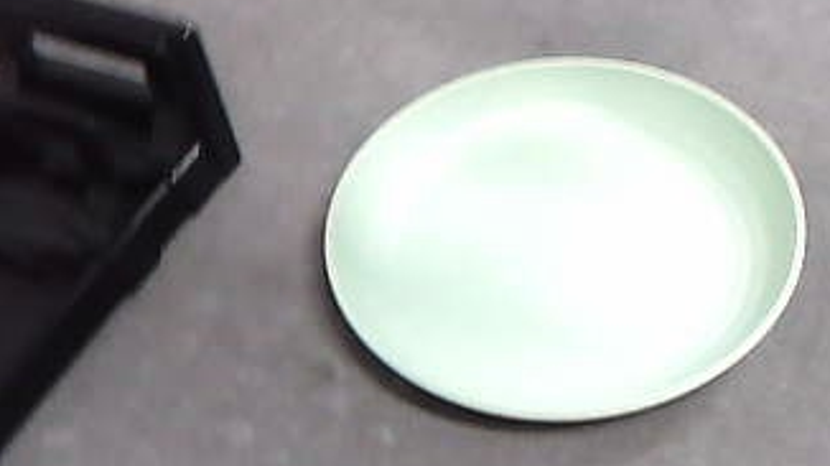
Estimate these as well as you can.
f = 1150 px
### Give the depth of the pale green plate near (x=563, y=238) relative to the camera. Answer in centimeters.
50.6cm from the camera.

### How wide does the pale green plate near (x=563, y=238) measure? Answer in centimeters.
Best guess: 20.0cm.

